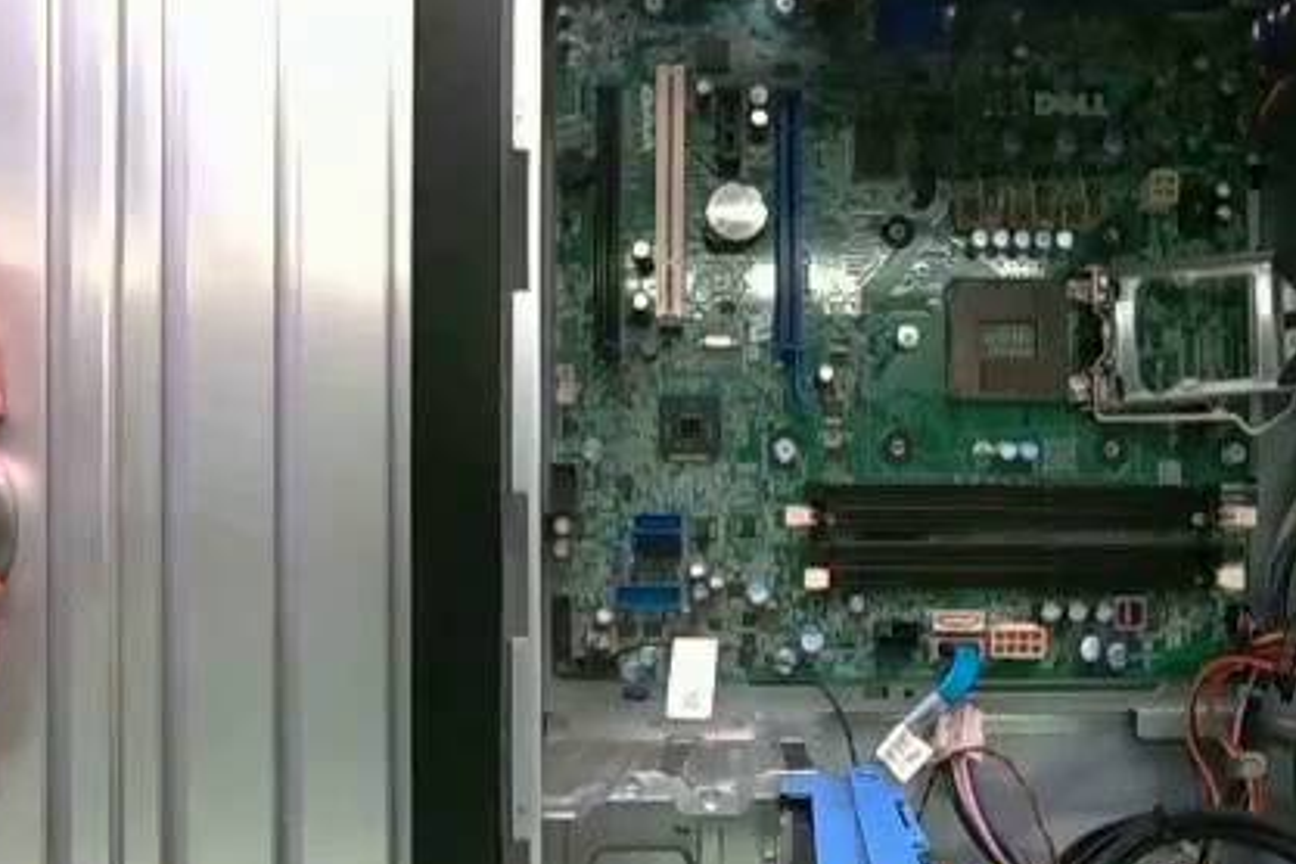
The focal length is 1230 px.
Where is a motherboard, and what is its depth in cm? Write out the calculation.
Pixel: (905, 290)
Endpoints: (913, 678), (918, 3)
Size in pixels = sqrt((918 - 913)**2 + (678 - 3)**2) = 675 px
True size ~ 23.1 cm
Distance = focal length * true size / size in pixels = 1230 * 23.1 / 675 = 42.1 cm
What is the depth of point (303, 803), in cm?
43.2
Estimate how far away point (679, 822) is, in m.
0.431
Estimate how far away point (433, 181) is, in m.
0.263
